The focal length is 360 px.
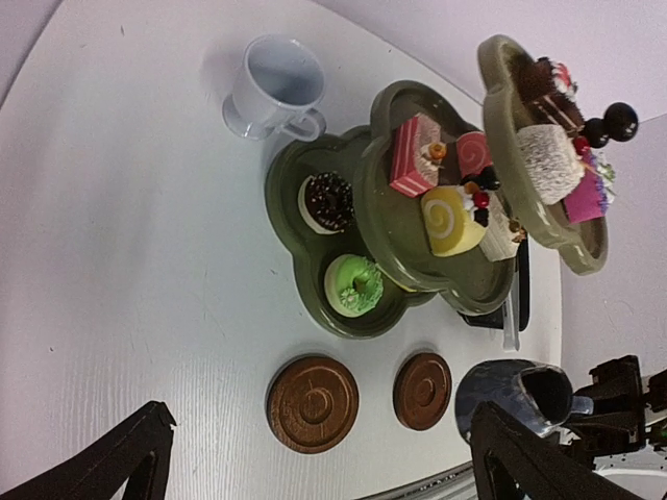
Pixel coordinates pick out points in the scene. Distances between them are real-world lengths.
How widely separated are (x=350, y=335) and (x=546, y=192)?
10.14 inches

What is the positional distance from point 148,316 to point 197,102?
227mm

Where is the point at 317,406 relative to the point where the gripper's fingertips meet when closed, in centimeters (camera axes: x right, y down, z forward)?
(-0.6, 12.2, 26.2)

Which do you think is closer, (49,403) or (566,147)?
(566,147)

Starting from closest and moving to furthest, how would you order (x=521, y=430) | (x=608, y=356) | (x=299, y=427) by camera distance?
(x=521, y=430)
(x=299, y=427)
(x=608, y=356)

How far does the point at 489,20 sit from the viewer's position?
1.591 ft

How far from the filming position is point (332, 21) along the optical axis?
1.591 feet

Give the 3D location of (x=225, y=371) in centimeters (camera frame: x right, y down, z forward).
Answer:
(-9.3, 12.1, 31.5)

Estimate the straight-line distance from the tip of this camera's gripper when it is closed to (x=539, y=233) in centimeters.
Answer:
17.7

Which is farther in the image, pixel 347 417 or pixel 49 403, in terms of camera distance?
pixel 347 417

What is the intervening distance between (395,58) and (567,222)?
452 mm

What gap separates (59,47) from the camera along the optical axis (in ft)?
0.87

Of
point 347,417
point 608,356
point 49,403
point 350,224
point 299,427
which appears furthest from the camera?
point 608,356

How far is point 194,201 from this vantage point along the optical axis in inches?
12.97

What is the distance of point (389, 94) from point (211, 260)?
0.23 metres

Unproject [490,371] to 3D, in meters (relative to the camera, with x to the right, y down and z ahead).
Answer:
(0.139, 0.106, 0.261)

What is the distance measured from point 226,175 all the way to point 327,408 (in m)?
0.27

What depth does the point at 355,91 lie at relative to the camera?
0.48 metres

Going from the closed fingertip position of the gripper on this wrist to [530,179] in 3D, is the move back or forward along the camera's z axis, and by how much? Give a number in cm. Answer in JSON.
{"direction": "forward", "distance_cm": 8.3}

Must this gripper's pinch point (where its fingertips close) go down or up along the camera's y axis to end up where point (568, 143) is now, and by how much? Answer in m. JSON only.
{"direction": "up", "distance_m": 0.119}

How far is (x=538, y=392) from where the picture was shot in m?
0.24

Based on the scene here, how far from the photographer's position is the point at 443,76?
25.62 inches

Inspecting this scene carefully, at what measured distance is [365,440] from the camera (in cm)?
38.5

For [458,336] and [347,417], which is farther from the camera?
[458,336]

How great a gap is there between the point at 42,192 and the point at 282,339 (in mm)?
278

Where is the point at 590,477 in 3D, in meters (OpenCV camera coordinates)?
(0.055, 0.048, 0.047)

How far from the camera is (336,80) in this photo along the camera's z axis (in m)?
0.46
